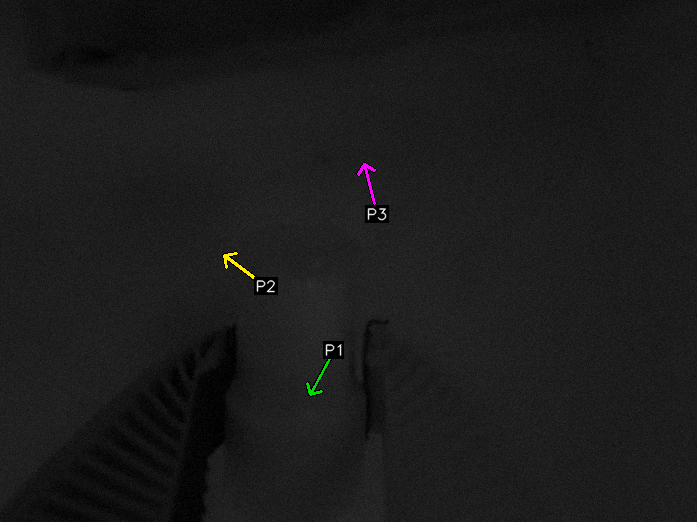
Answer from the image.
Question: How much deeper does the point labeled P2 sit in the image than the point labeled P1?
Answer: 33 mm

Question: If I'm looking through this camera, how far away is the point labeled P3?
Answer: 149 mm

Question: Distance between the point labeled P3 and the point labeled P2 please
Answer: 35 mm

